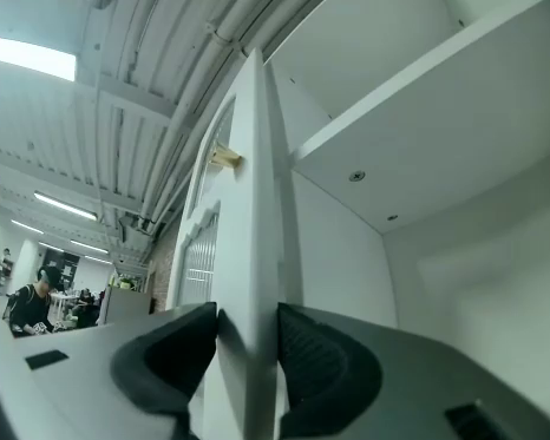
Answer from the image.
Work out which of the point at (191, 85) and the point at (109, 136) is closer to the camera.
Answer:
the point at (191, 85)
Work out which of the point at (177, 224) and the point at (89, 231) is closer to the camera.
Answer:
the point at (177, 224)
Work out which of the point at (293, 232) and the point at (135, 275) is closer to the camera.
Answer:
the point at (293, 232)
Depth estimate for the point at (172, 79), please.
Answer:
0.99 metres
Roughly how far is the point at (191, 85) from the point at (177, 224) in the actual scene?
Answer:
1.50 metres
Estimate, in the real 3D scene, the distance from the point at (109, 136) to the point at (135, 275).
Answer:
1.94 metres
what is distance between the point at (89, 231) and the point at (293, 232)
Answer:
5.09 metres
